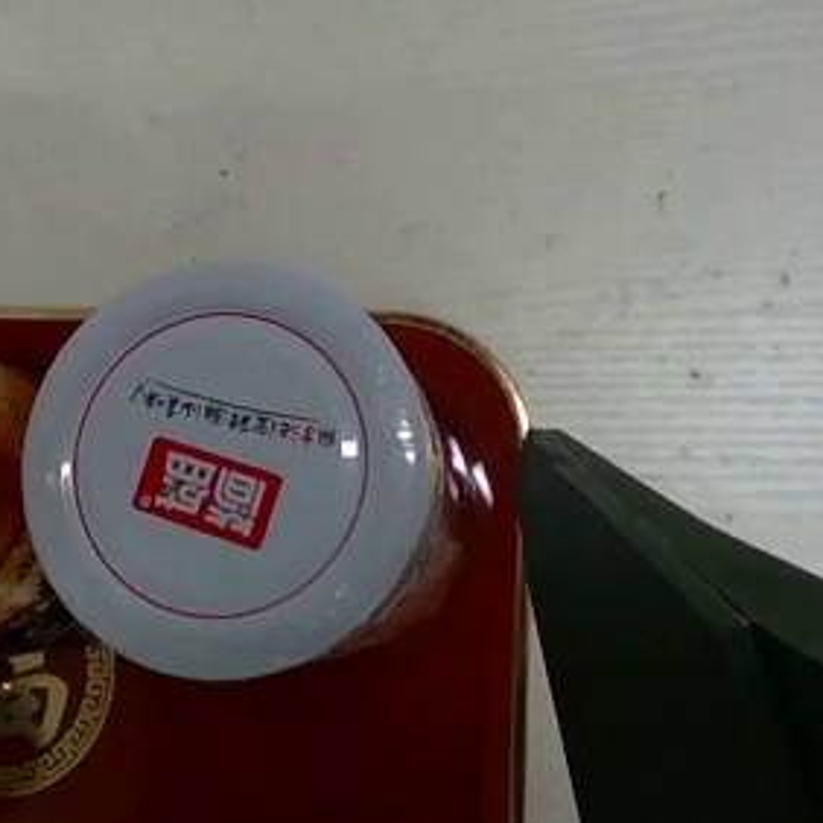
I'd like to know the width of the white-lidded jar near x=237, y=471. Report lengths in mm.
60mm
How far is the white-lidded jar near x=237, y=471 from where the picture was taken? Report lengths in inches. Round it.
6in
